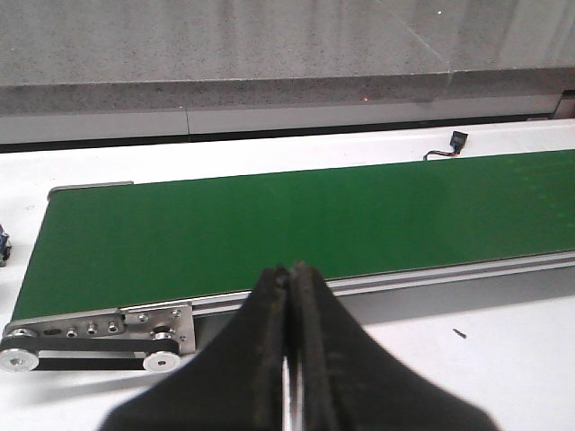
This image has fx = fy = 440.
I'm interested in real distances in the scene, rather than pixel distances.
point [299, 83] to point [102, 198] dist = 11.8 inches
point [50, 250] to point [542, 244] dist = 17.0 inches
point [332, 186] to point [242, 375] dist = 15.6 inches
deeper object, point [458, 156] vs point [242, 375] = Point [458, 156]
viewer distance to point [102, 198] = 16.6 inches
point [542, 244] distance from lens = 16.0 inches
